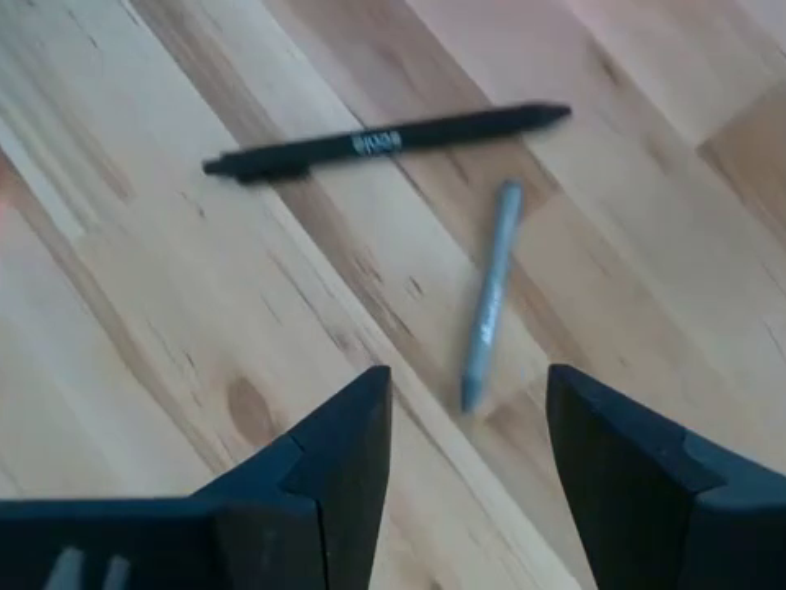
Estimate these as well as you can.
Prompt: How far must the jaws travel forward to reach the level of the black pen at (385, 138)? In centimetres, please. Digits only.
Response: 11.6

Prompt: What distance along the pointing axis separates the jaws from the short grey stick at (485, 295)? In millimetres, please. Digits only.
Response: 91

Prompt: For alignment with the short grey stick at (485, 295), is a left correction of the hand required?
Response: no

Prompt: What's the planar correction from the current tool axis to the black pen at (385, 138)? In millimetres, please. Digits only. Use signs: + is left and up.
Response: [27, 41]

